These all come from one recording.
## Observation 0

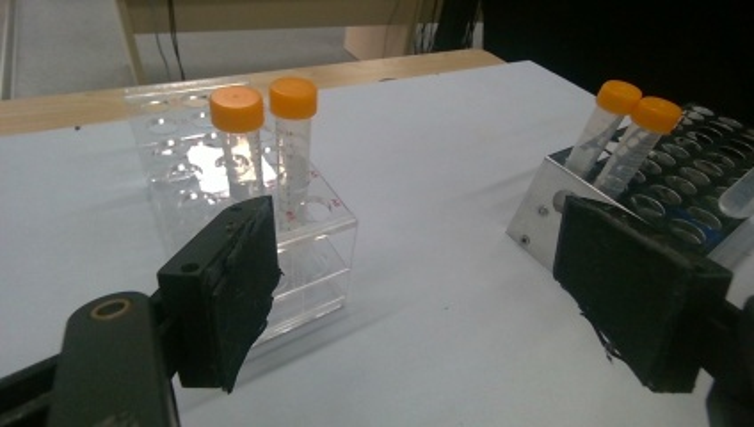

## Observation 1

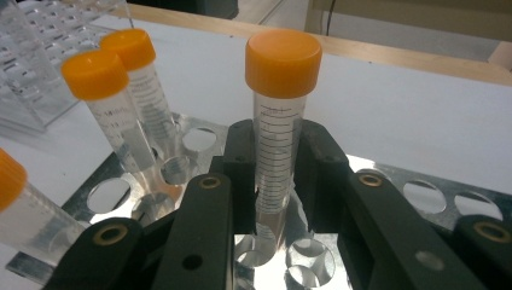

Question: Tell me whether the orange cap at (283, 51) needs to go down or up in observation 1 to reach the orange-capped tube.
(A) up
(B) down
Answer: B

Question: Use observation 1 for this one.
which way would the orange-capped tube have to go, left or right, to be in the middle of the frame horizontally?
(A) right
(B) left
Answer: A

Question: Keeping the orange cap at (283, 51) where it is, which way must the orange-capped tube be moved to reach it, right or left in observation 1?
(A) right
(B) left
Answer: A

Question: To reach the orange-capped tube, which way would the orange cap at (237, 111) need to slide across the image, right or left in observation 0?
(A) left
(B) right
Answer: B

